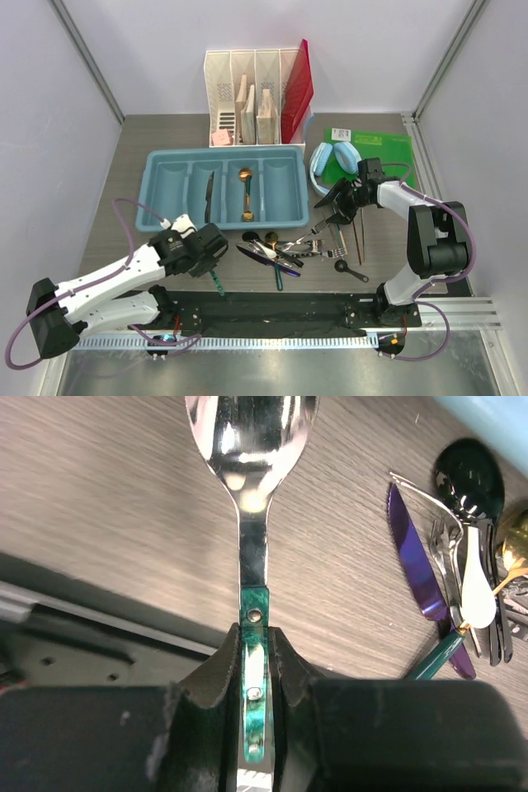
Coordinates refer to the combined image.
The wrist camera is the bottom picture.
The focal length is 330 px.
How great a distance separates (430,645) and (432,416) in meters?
0.179

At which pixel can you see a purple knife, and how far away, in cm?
(416,560), 22.7 cm

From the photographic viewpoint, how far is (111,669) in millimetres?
224

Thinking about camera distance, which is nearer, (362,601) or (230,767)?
(230,767)

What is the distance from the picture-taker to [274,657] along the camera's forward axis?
10.8cm

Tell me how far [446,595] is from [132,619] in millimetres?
234

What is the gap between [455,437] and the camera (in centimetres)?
19.3

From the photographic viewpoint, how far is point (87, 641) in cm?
21.1

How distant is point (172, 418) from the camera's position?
16.1cm

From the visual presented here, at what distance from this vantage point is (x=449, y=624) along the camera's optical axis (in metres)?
0.260

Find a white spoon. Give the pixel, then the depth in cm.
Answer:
(478, 589), 23.6 cm

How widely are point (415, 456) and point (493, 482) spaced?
2.20 inches

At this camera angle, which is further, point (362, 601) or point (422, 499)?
point (362, 601)

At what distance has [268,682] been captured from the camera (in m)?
0.138

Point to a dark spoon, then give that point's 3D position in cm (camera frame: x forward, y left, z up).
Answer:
(470, 470), at (19.8, -12.7, 7.7)

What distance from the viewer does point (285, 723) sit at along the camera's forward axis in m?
0.060

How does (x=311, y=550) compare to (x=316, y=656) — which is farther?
(x=316, y=656)

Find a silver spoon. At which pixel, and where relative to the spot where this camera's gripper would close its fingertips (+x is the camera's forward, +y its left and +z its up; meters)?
[250,445], offset (-0.036, 0.002, 0.071)

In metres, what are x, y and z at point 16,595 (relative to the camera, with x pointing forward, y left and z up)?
(0.192, 0.149, 0.000)

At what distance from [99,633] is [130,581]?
0.146 feet

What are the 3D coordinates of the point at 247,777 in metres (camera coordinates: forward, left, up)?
(0.309, 0.017, -0.175)
